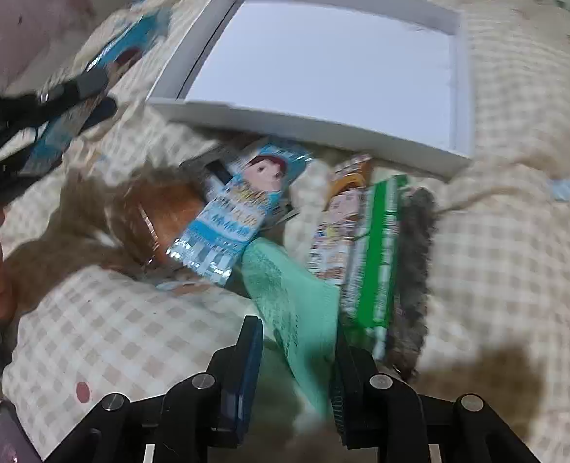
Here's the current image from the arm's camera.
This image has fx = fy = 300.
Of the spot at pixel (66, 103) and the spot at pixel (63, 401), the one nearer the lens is the spot at pixel (63, 401).
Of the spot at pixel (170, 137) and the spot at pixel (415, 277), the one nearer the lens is the spot at pixel (415, 277).
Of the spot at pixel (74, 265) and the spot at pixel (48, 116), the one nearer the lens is the spot at pixel (48, 116).
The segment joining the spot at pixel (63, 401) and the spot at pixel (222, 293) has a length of 11cm.
